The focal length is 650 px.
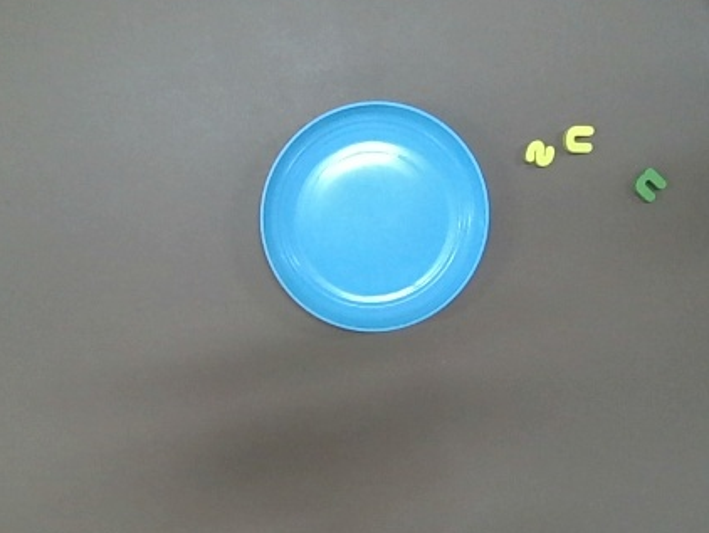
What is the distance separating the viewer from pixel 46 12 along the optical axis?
549 millimetres

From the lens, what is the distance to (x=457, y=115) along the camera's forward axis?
1.931ft

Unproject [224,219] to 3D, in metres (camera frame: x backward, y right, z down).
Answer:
(-0.582, -0.118, -0.042)

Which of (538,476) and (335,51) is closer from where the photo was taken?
(335,51)

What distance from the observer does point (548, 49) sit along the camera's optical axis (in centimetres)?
58.8

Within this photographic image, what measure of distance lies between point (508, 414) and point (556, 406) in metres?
0.047

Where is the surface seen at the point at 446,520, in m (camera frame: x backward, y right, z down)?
(-0.634, 0.090, 0.250)

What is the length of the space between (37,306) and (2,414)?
0.112 metres

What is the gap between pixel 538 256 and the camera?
61.0 centimetres

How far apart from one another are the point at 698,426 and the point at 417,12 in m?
0.470

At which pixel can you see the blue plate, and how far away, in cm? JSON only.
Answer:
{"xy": [375, 216], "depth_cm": 58.7}

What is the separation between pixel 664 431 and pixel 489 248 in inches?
9.95

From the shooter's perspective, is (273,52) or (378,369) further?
(378,369)

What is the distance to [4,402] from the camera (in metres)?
0.585

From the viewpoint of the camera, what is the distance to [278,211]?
1.882 ft

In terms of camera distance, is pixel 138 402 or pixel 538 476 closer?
pixel 138 402

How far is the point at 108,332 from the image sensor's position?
0.585m

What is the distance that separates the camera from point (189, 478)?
60.8 cm
